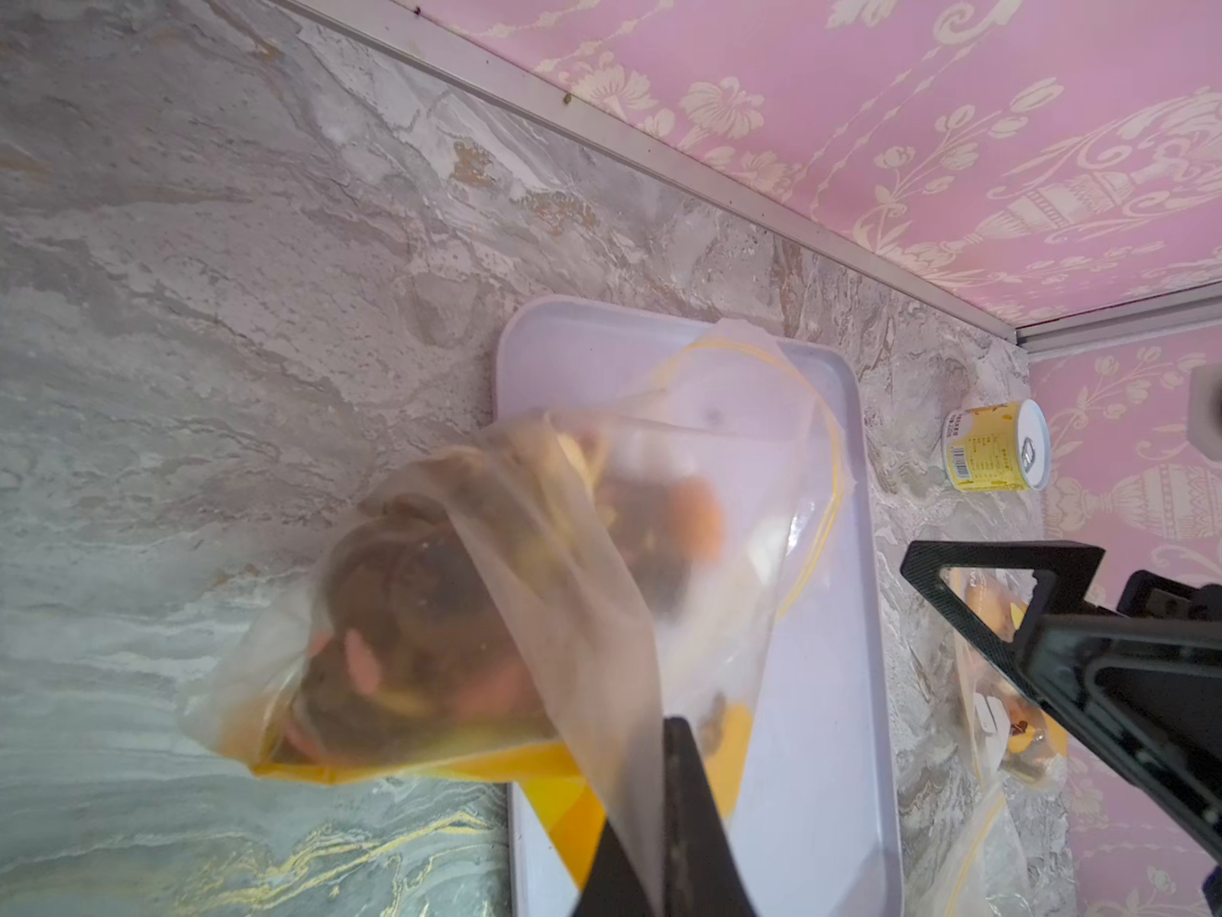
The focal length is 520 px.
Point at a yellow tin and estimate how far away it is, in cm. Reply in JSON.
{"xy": [997, 441], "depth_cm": 44.0}
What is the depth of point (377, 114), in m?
0.202
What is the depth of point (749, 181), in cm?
35.8
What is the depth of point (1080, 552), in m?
0.212
